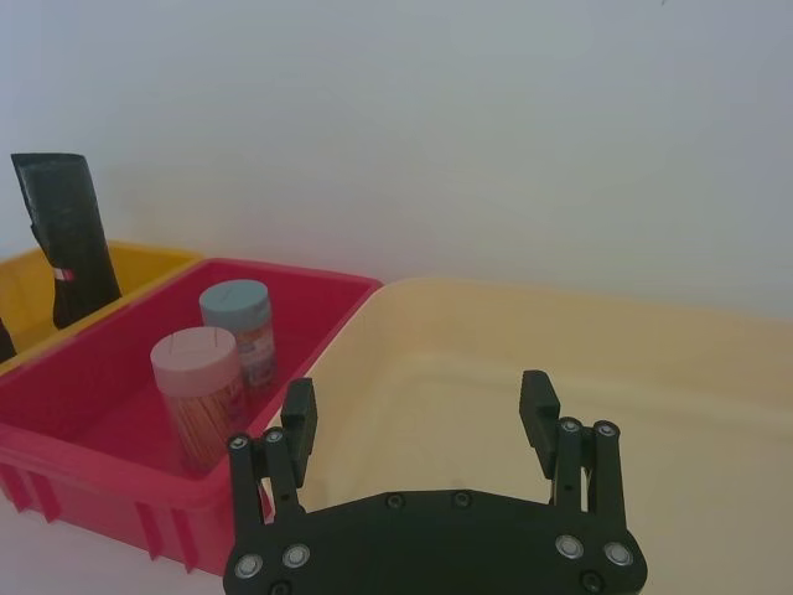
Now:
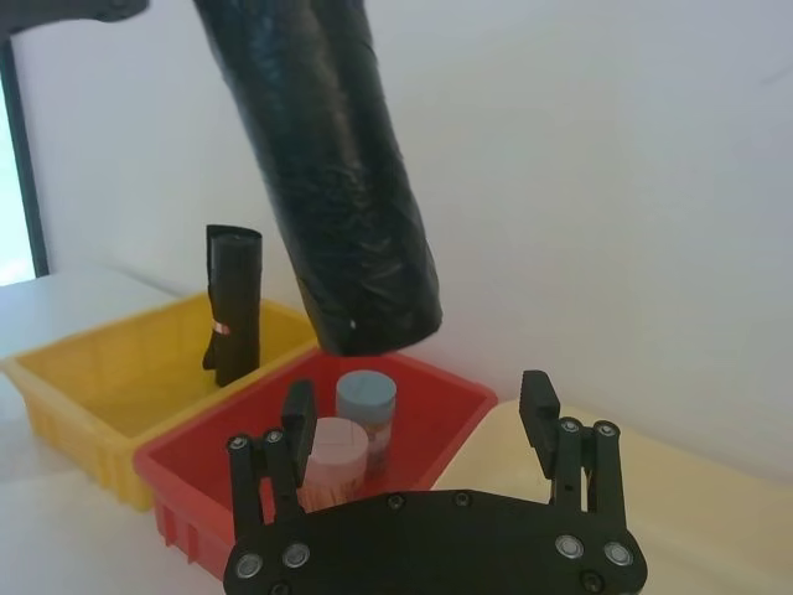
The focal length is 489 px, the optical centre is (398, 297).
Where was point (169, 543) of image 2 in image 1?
[21, 508]
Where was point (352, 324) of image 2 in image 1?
moved
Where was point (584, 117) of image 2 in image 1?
out of view
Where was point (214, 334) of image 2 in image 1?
[57, 282]
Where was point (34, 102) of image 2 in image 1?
out of view
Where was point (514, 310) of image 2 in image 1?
[385, 193]
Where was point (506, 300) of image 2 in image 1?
[374, 184]
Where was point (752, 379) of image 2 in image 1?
[619, 210]
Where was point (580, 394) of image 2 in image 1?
[466, 267]
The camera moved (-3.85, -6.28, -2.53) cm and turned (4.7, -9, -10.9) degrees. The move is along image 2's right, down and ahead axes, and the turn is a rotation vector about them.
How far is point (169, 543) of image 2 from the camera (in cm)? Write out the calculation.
Same point in image 1: (21, 508)
Lens distortion: small
Corrected for the turn = (21, 508) rotated by (-4.7, 9, 10.9) degrees = (89, 468)
Parallax in x = 89 - 169 = -80 px
Pixels from centre = 89 - 398 = -309 px
Depth = (focal length · move right - pixels from centre · move ahead) / parallax = (489 · (-3.85) - (-309) · (-2.53)) / (-80) = (-1882.65 - 781.77) / (-80) = -2664.42 / (-80) = 33.3 cm
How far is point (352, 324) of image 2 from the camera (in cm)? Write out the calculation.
Same point in image 1: it moved, so can't triangulate
Estimated depth ≈ 16.1 cm
